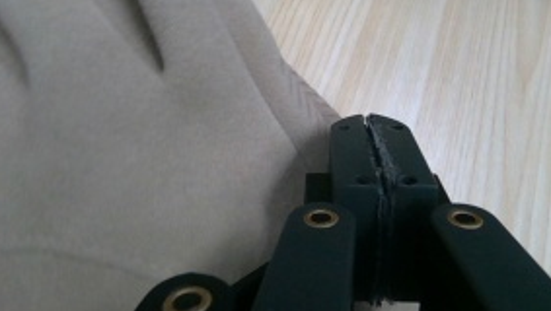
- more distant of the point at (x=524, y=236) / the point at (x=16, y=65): The point at (x=524, y=236).
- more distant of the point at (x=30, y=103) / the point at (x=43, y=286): The point at (x=30, y=103).
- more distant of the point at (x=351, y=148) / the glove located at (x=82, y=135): The glove located at (x=82, y=135).
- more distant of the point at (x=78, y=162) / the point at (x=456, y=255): The point at (x=78, y=162).
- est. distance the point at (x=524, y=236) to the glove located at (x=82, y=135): 13.4 centimeters.
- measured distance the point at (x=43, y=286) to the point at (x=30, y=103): 4.9 centimeters.
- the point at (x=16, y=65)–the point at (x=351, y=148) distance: 8.1 centimeters.
